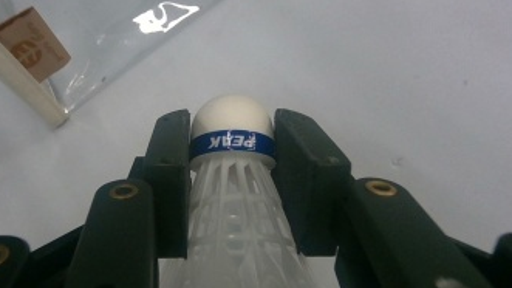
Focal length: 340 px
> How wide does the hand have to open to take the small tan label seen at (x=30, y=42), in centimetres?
Approximately 1.7 centimetres.
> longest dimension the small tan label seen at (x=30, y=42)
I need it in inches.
That's around 1.1 inches.
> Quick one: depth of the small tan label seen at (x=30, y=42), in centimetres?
Approximately 12.7 centimetres.
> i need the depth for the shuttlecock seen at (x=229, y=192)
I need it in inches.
Its depth is about 3.6 inches.
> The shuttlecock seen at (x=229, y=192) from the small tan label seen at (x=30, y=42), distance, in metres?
Estimated: 0.097 metres.
